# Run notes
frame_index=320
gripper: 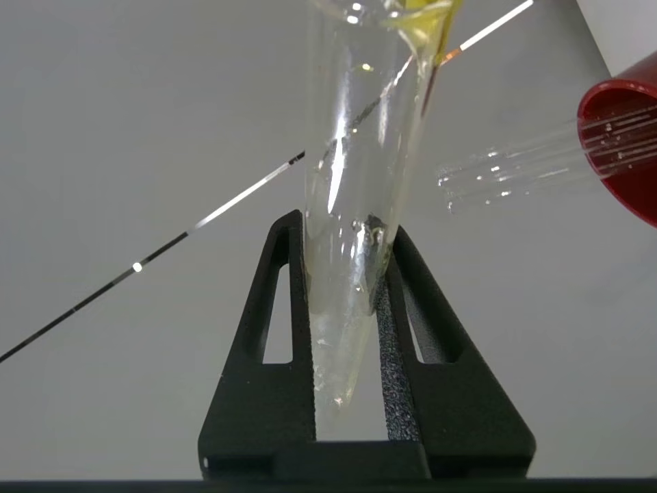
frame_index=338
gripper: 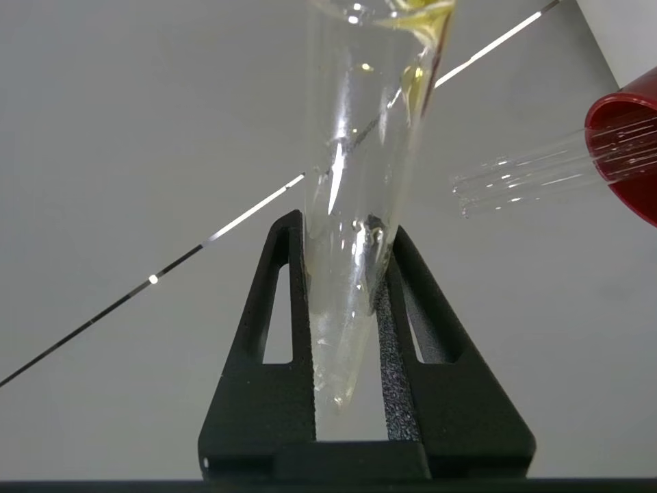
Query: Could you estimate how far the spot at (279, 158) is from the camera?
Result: 357 mm
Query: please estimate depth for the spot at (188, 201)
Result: 363 mm
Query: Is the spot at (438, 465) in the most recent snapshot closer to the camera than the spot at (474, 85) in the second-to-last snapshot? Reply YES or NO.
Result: YES
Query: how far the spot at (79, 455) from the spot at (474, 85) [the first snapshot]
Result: 468 mm
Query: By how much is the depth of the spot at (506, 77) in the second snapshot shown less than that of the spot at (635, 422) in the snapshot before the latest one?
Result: 59 mm
